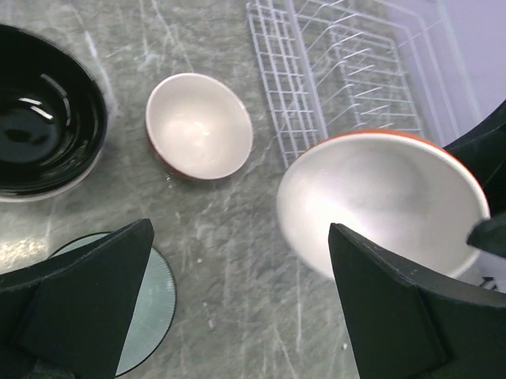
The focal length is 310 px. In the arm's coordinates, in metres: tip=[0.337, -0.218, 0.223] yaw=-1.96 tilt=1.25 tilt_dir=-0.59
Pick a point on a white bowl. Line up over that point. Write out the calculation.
White bowl: at (199, 127)
Spot straight below the gripper: (158, 256)
Gap right in the image ≈ 0.041 m
Gap up in the image ≈ 0.157 m
Image right, in the arm's axes = (cos(yaw), sin(yaw)) = (cos(-1.96), sin(-1.96)) = (-0.379, -0.925)
Image up, in the arm's axes = (-sin(yaw), cos(yaw)) = (0.925, -0.379)
Move = gap right × image right + gap up × image up = 0.041 × (-0.379, -0.925) + 0.157 × (0.925, -0.379) = (0.130, -0.097) m
Goal = tip + move = (0.337, -0.218) + (0.130, -0.097) = (0.467, -0.315) m
Length of the move = √(0.130² + (-0.097)²) = 0.162 m
Lined up to begin with (within 0.02 m)? 0.162 ≥ 0.02, so no
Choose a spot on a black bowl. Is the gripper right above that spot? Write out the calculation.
Black bowl: at (43, 127)
Spot straight below the gripper: (158, 256)
Gap right in the image ≈ -0.104 m
Gap up in the image ≈ 0.093 m
Image right, in the arm's axes = (cos(yaw), sin(yaw)) = (cos(-1.96), sin(-1.96)) = (-0.379, -0.925)
Image up, in the arm's axes = (-sin(yaw), cos(yaw)) = (0.925, -0.379)
Move = gap right × image right + gap up × image up = -0.104 × (-0.379, -0.925) + 0.093 × (0.925, -0.379) = (0.125, 0.061) m
Goal = tip + move = (0.337, -0.218) + (0.125, 0.061) = (0.462, -0.157) m
Length of the move = √(0.125² + 0.061²) = 0.139 m
Lined up (within 0.02 m)? 0.139 ≥ 0.02, so no
